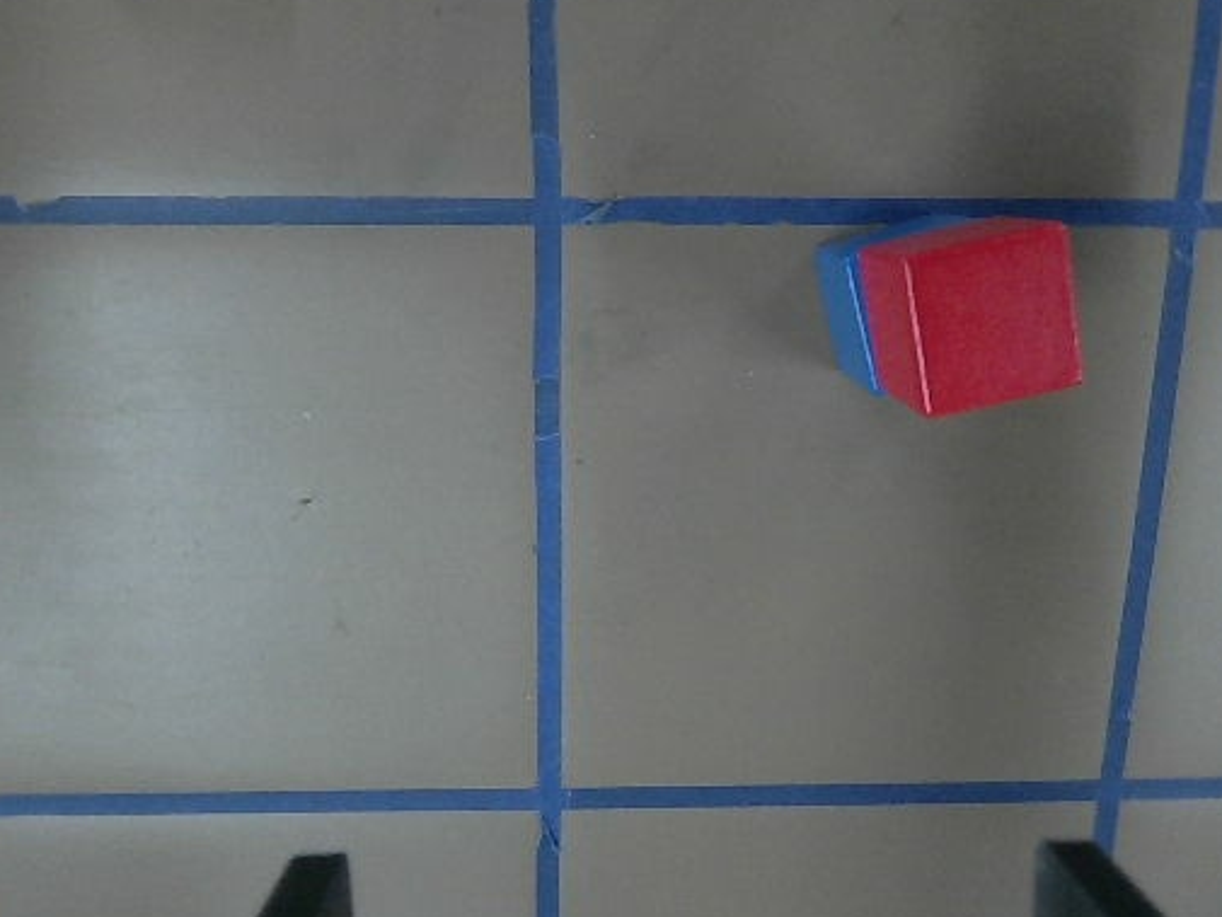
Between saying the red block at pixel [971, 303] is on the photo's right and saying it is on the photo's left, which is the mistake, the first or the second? The second.
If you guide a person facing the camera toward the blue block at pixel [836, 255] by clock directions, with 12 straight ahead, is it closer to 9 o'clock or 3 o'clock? 9 o'clock.
